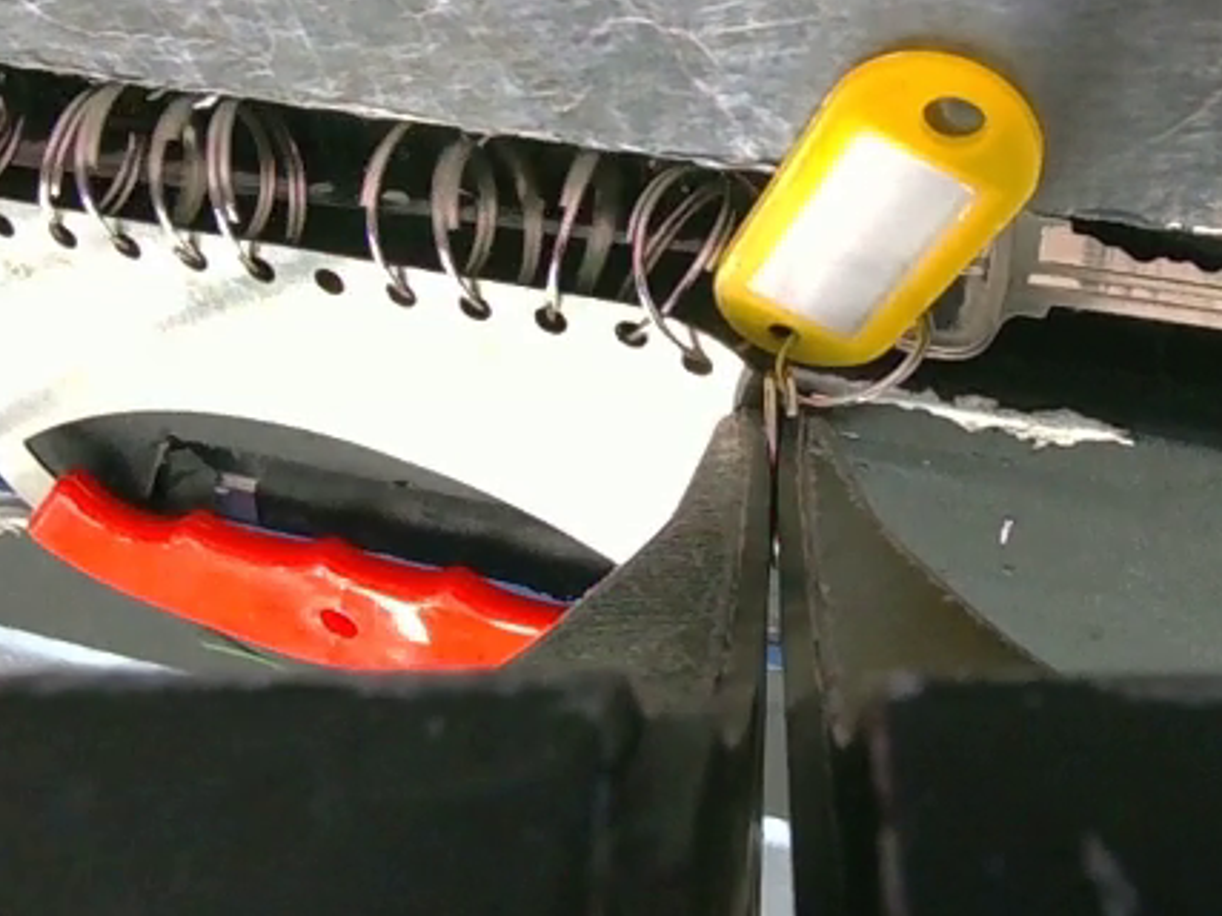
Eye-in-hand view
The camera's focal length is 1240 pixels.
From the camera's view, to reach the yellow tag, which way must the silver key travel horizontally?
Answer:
left
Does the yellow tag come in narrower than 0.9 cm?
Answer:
no
